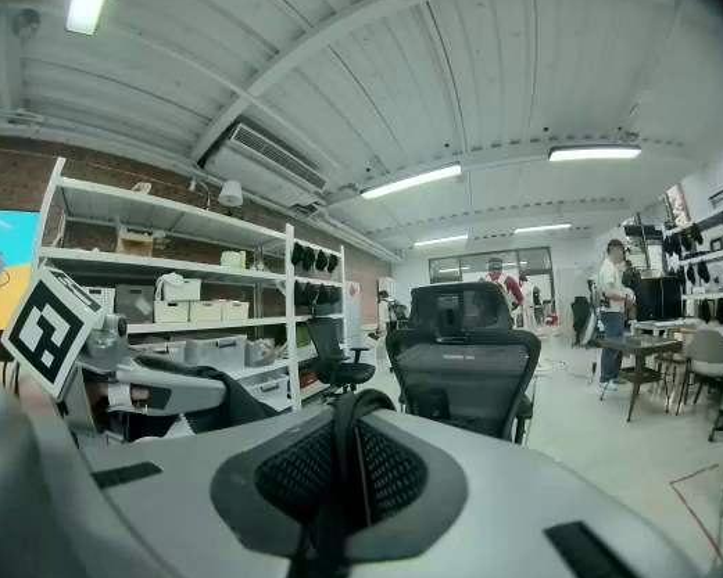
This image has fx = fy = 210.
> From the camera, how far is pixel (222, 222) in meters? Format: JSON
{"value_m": 1.5}
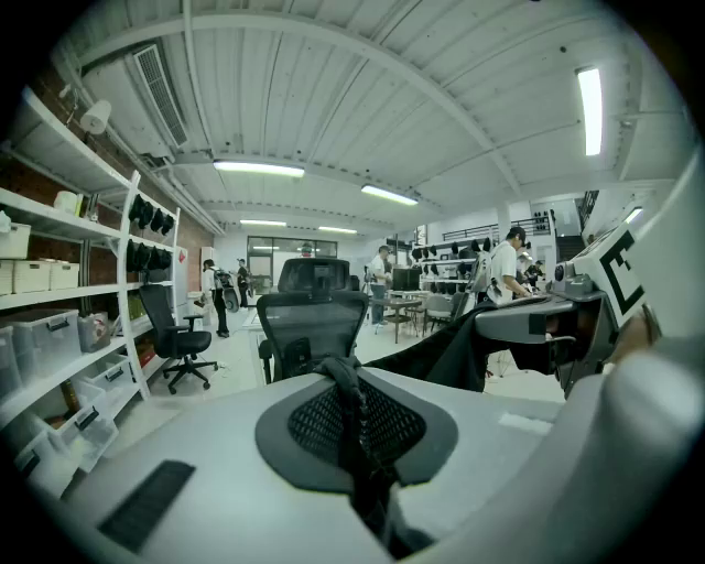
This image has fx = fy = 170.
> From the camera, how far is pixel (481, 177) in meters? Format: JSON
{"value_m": 2.3}
